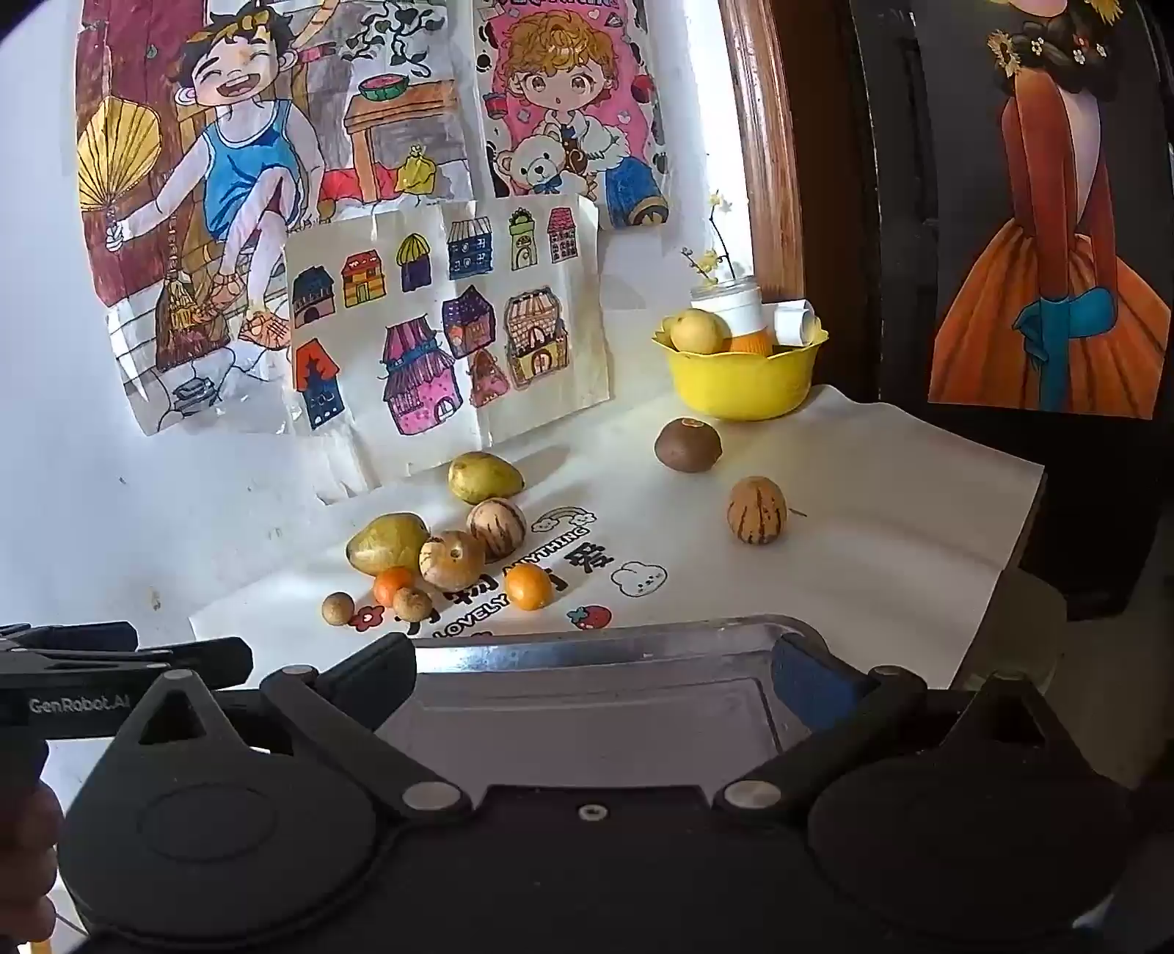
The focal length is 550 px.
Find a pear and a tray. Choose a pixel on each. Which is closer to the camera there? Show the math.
Pear: pixel (478, 475), depth: about 51.5 cm
Tray: pixel (682, 704), depth: about 30.5 cm
Depths: 30.5 < 51.5
Closer: tray
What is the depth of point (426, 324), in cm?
49.5
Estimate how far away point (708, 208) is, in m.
0.66
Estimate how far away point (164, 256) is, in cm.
31.3
